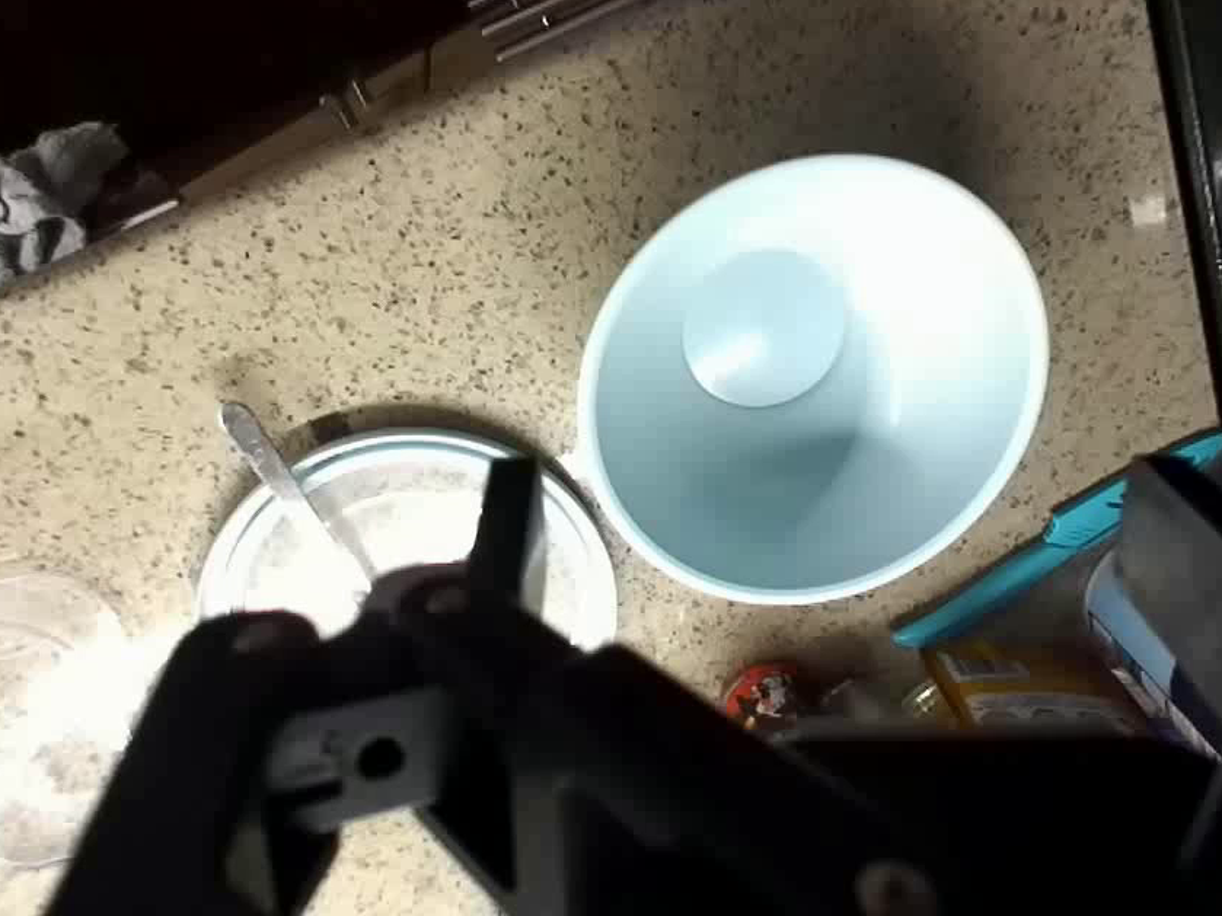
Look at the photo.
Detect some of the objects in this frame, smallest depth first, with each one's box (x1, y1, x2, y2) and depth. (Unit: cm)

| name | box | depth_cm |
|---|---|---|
| metal spoon | [218, 402, 376, 604] | 44.0 |
| light blue bowl | [578, 156, 1049, 604] | 48.9 |

